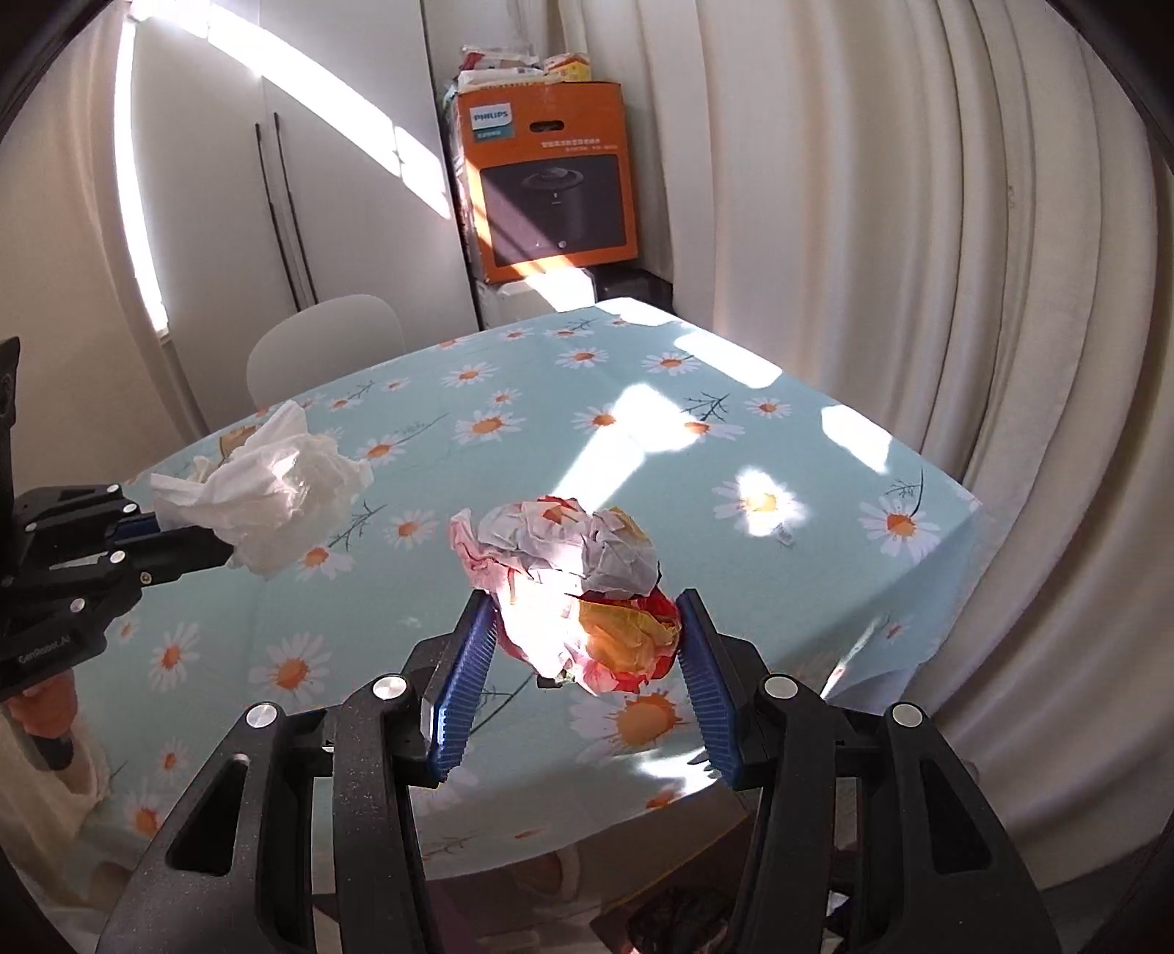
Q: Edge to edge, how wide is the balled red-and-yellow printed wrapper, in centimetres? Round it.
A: 4 cm
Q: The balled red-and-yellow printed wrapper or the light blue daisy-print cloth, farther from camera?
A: the light blue daisy-print cloth
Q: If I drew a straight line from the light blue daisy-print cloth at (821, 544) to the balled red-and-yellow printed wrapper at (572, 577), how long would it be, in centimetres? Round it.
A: 20 cm
